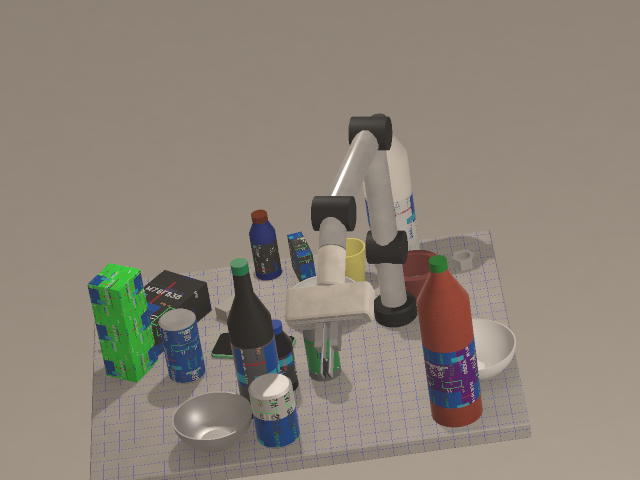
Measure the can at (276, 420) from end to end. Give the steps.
Physical size: about 12.6 cm
Edges: (267, 374), (281, 447)
Size in the image = sqrt((281 - 267)^2 + (447 - 374)^2) = 74 px
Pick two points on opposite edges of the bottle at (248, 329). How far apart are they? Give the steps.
Physical size: about 7.3 cm
Edges: (229, 333), (272, 325)
Size in the image = sqrt((272 - 229)^2 + (333 - 325)^2) = 44 px
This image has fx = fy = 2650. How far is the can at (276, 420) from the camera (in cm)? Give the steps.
Distance = focal length * physical size / size in the image = 2650 * 12.6 / 74 = 451.2 cm
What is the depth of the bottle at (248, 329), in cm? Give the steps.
Distance = focal length * physical size / size in the image = 2650 * 7.3 / 44 = 439.7 cm
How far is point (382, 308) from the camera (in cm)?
476.1
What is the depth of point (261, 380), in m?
4.492
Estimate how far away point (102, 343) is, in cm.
471.6
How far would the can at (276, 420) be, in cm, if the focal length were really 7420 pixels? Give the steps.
Distance = focal length * physical size / size in the image = 7420 * 12.6 / 74 = 1263.4 cm
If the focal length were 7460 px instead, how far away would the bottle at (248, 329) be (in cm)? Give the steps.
Distance = focal length * physical size / size in the image = 7460 * 7.3 / 44 = 1237.7 cm
